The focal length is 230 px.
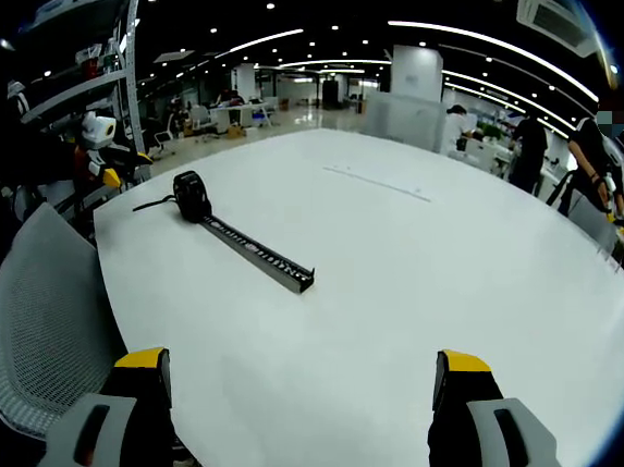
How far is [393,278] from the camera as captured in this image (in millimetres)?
285

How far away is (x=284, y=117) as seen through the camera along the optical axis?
461.9cm

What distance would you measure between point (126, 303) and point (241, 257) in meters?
0.176

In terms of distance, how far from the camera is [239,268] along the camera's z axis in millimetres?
289

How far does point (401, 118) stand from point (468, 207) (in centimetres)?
75.8

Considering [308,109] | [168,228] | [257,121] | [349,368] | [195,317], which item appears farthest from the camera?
[308,109]

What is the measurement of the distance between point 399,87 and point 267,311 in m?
4.929

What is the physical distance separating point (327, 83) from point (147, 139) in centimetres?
433.1

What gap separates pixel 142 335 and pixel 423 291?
0.342 meters

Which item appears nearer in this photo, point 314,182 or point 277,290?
point 277,290

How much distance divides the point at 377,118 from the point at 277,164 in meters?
0.769

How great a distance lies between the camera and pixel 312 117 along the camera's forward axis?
468.7cm

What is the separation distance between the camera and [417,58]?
3.196m

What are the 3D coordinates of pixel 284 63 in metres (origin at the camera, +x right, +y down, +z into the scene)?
(-0.692, -4.596, 4.971)

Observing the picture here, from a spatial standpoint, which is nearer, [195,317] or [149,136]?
[195,317]

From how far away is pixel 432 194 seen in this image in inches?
20.50

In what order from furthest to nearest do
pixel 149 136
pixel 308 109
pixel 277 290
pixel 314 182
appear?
pixel 308 109
pixel 149 136
pixel 314 182
pixel 277 290

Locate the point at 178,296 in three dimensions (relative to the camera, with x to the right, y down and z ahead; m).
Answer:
(-0.163, 0.077, 0.240)

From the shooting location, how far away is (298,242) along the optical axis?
0.339 m

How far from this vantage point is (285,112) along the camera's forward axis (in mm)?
4897

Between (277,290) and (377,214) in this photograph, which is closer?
(277,290)

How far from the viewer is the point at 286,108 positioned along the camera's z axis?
16.827 ft

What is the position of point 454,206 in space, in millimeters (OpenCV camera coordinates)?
(344, -67, 478)
